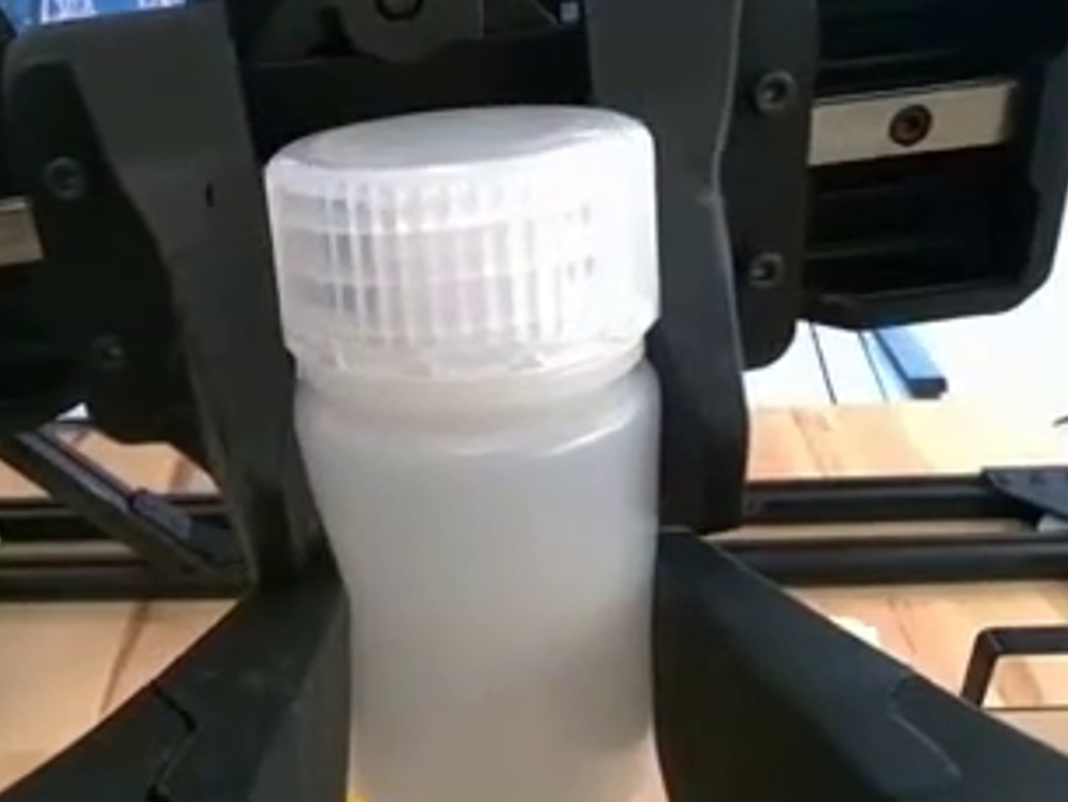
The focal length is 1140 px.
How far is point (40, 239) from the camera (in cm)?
14.4
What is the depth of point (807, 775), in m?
0.068
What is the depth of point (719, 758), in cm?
8.1
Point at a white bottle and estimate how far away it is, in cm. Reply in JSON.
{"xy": [460, 218], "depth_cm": 8.4}
